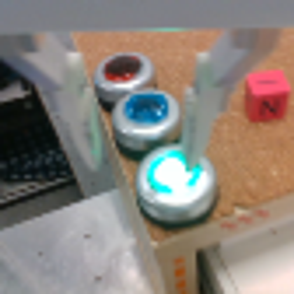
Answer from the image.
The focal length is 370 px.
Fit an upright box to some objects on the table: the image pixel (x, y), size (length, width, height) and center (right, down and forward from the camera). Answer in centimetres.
glowing round push light: [169, 190], [6.2, 5.7, 3.9], [2.4, 3.7, 30.6] cm
glowing round push light: [145, 120], [6.0, 5.7, 4.5], [0.0, -1.9, 35.6] cm

